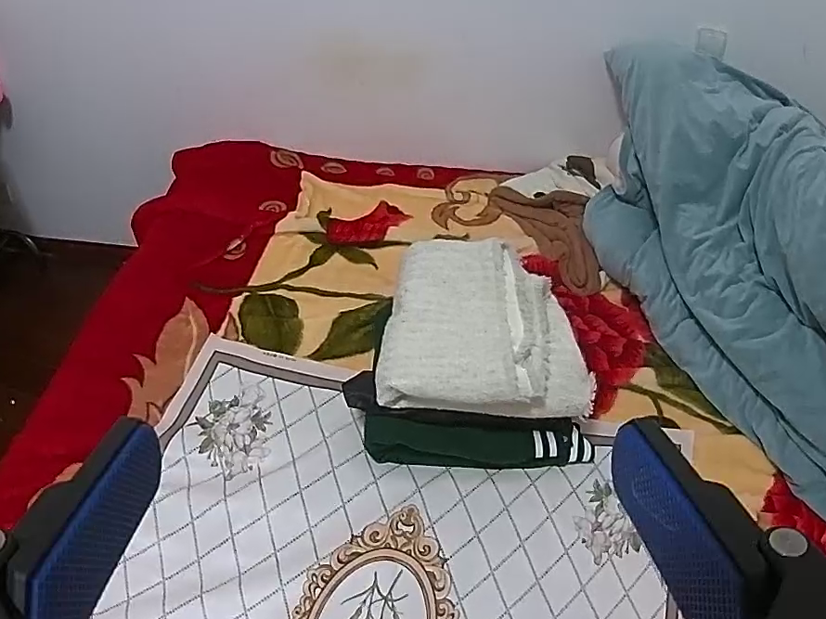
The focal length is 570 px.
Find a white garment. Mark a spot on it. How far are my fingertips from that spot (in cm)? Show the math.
Where the fingertips would meet: pixel (369, 409), depth ≈ 13.1 cm
White garment: pixel (479, 332), depth ≈ 74.3 cm
Ahead = object depth − fingertip depth = 74.3 − 13.1 = 61.2 cm
Right of the fingertips ≈ 14.5 cm
Down from the fingertips ≈ 6.0 cm
Straight-line distance = √(ahead² + right² + down²) = √(61.2² + 14.5² + 6.0²) = 63.2 cm
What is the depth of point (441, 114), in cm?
130.6
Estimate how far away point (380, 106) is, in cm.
131.9
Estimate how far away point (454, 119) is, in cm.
130.8
